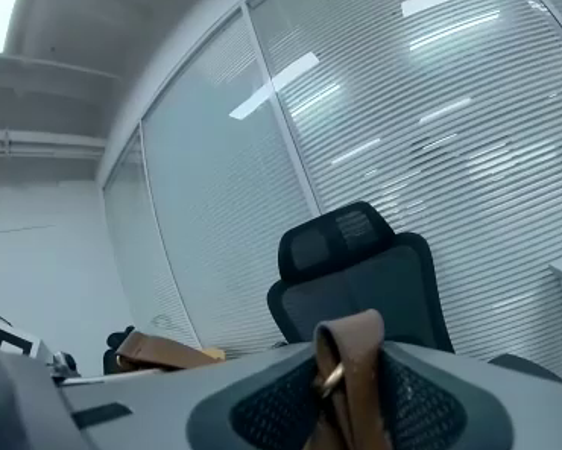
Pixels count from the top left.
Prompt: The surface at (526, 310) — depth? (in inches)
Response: ~15.9 inches

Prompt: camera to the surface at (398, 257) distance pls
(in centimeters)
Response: ~59.5 centimeters

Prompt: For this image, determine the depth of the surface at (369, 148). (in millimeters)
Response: ~677 millimeters

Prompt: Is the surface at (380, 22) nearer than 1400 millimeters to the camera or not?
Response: yep

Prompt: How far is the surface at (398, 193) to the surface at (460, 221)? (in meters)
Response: ~0.209 meters

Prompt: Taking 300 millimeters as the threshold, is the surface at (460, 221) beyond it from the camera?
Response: yep

